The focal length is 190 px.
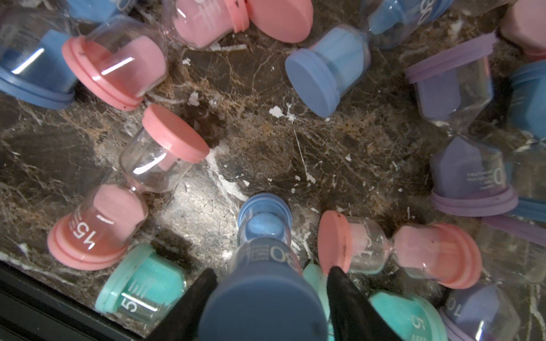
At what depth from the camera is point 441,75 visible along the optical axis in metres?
0.118

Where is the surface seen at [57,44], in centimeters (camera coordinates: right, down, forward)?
(-13.2, -7.2, 11.8)

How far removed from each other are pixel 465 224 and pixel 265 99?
199 mm

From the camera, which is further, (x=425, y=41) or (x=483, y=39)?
(x=425, y=41)

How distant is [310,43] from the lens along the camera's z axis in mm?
143

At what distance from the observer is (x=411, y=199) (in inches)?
6.37

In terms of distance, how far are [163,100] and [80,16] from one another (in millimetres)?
58

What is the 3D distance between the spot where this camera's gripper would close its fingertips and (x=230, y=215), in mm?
73

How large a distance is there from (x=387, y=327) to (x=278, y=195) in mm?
106

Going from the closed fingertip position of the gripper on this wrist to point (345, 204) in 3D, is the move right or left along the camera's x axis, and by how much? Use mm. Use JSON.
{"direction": "right", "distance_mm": 61}

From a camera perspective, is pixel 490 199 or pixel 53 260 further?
pixel 53 260

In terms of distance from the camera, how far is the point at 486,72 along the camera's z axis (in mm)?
115

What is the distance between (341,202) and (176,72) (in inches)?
6.32

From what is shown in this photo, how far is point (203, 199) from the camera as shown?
156mm

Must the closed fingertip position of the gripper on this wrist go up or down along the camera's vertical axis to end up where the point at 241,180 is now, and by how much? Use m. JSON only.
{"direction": "up", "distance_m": 0.042}

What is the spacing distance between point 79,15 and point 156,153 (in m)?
0.091

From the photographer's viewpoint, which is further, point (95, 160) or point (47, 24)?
point (95, 160)

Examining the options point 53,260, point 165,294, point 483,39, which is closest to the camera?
point 483,39

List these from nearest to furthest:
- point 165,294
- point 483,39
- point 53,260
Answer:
point 483,39, point 165,294, point 53,260

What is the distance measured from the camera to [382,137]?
154 mm

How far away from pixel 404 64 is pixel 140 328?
304 millimetres

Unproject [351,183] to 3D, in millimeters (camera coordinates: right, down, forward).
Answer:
(66, 11, 158)

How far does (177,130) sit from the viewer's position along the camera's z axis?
0.115m

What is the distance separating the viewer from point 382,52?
14.6cm

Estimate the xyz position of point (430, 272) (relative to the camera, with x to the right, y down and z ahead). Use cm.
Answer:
(11.1, 6.7, 13.3)

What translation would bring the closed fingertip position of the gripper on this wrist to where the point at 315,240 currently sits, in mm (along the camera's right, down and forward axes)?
(37, 6, 68)

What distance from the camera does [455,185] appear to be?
0.428 feet
